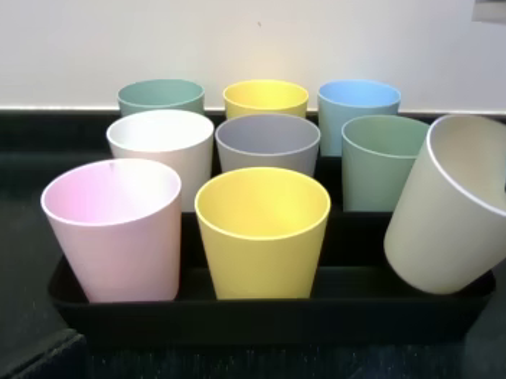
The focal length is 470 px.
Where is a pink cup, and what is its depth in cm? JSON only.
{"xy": [110, 202], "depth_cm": 29.5}
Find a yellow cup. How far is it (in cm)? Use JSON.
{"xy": [260, 203], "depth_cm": 29.5}
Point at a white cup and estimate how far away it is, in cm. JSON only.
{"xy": [459, 228], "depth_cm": 23.4}
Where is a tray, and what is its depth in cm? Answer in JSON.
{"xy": [365, 309], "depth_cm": 26.4}
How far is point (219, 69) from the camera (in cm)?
44.2
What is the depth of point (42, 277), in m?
0.33
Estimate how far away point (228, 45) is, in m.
0.43
